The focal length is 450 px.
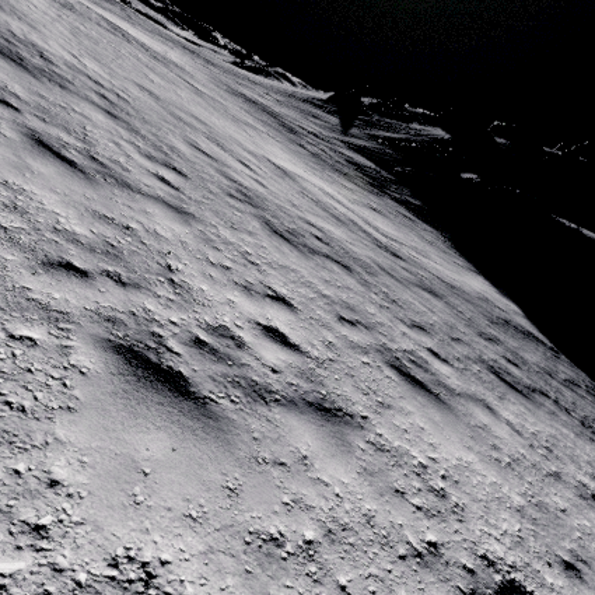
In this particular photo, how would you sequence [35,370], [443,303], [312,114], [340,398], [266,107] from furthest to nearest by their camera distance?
[312,114] > [266,107] > [443,303] > [340,398] > [35,370]

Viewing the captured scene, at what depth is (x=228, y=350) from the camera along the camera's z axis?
455 cm

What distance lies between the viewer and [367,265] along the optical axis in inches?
451

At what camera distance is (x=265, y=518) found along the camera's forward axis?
3.09 meters

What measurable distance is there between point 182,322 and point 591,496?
6.75m

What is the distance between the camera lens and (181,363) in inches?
156

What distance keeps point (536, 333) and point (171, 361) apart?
15.5m

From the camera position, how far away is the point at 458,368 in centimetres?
844

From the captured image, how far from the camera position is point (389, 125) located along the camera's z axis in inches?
1768

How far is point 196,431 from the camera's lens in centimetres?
341

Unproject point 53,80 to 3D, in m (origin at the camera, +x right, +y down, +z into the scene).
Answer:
(-4.82, -4.35, 9.15)

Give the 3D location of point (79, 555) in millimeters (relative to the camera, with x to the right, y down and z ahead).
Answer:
(-1047, 1243, 2318)

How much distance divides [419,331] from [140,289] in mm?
6128

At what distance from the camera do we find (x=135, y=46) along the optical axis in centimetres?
2095

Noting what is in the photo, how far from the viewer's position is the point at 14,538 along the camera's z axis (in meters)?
2.23

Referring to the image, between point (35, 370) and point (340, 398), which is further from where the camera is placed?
point (340, 398)

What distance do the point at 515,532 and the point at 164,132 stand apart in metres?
10.6

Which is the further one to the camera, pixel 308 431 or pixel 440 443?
pixel 440 443

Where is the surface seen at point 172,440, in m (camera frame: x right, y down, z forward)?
(-0.85, 0.98, 3.22)

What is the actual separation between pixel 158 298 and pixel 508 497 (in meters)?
4.60

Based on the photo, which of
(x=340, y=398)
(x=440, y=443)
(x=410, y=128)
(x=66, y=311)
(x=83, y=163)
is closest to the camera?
(x=66, y=311)

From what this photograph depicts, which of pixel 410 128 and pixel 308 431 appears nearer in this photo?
pixel 308 431

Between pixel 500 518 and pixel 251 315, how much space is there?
11.6 feet
